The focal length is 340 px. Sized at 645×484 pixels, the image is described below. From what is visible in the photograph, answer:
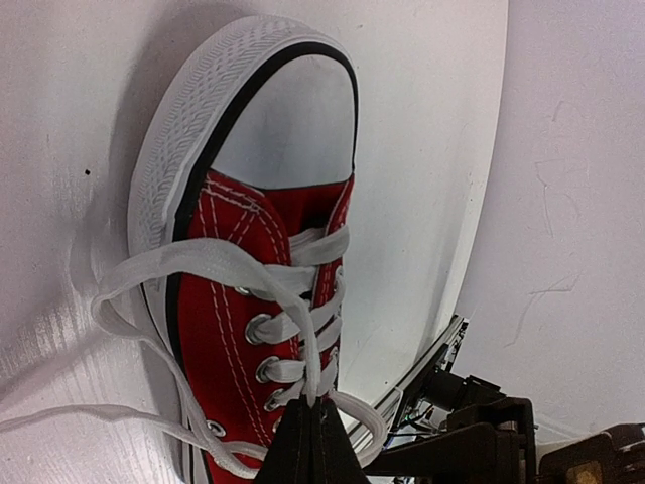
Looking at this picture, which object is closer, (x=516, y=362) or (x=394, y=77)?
(x=394, y=77)

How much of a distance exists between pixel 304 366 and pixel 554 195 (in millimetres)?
616

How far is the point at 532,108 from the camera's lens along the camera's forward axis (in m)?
0.52

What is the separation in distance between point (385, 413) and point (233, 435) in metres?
0.37

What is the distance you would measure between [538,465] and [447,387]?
40.6 centimetres

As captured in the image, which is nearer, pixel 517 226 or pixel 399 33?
pixel 399 33

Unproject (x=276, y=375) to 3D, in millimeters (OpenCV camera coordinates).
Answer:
(-11, 43, 99)

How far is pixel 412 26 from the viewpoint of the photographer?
210 mm

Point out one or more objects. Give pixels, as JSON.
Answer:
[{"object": "white lace strand", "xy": [314, 343]}]

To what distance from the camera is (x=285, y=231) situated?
0.09 m

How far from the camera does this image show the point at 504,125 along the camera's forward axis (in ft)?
1.82

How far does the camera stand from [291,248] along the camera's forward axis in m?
0.10

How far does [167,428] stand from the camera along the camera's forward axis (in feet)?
0.42

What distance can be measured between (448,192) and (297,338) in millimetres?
323

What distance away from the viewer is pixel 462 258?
0.54m

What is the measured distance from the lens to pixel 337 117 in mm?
98

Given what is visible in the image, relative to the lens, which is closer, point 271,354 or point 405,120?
point 271,354

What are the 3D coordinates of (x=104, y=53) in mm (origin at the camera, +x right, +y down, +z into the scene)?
(-60, -52, 77)
